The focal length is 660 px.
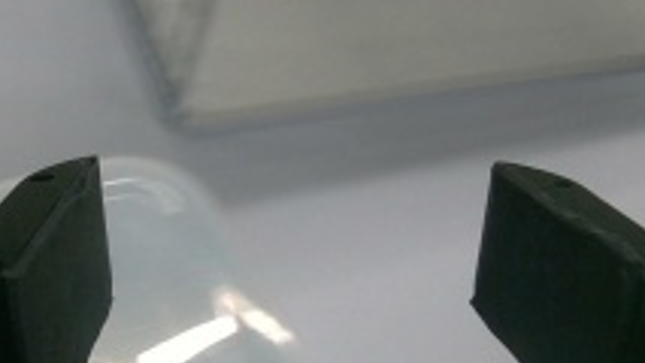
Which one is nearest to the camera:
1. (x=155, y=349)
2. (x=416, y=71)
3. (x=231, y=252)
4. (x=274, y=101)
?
(x=155, y=349)

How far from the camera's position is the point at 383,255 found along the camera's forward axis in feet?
0.996

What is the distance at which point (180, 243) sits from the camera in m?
0.268

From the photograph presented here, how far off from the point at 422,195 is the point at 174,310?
0.142 metres

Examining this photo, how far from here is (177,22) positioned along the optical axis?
31.8 cm

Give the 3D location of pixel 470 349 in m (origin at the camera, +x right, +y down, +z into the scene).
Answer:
(0.064, 0.074, 0.293)

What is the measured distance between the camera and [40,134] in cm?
27.2

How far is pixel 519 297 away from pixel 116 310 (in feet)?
0.587

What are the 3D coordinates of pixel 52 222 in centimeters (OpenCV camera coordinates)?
(-3.5, 0.5, 8.3)

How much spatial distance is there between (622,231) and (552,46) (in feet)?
1.163

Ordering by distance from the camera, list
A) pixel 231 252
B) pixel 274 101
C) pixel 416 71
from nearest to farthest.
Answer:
pixel 231 252
pixel 274 101
pixel 416 71

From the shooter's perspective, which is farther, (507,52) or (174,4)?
(507,52)

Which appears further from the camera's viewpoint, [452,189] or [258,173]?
[452,189]

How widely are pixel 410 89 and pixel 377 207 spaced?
0.074 m

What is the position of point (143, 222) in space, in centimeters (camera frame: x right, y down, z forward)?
(-7.4, 1.7, 26.7)

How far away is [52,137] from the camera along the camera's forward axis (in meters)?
0.273

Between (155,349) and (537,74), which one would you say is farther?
(537,74)

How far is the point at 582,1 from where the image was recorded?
0.457 m

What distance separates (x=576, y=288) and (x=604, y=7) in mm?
421

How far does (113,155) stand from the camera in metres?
0.279

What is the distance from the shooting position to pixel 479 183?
353 mm

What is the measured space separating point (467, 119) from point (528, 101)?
0.166ft

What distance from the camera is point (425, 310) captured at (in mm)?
295
